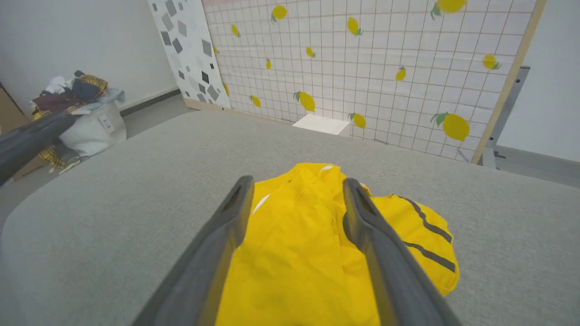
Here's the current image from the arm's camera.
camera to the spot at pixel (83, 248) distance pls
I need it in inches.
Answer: Roughly 11.5 in from the viewpoint.
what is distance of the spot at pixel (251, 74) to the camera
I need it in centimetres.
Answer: The spot at pixel (251, 74) sits about 113.9 cm away.
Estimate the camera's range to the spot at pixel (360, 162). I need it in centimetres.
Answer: That's 36.5 cm.
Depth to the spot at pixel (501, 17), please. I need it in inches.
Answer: 21.2 in.
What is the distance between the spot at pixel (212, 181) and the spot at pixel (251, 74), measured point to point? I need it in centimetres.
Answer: Estimated: 91.8 cm.
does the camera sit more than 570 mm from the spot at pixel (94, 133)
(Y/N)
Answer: Y
